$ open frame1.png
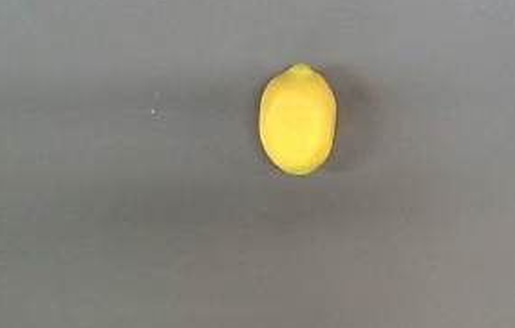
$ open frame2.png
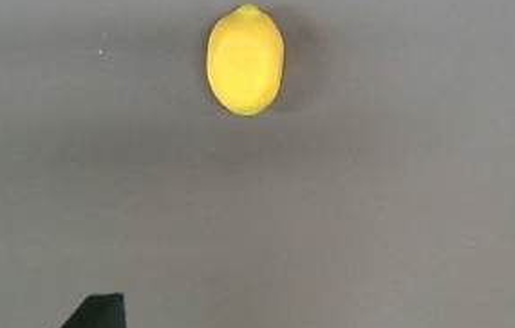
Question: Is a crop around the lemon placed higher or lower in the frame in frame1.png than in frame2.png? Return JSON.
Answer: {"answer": "lower"}

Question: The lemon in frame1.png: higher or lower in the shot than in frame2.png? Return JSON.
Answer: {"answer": "lower"}

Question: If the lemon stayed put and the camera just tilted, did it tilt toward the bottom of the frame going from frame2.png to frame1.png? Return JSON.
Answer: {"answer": "no"}

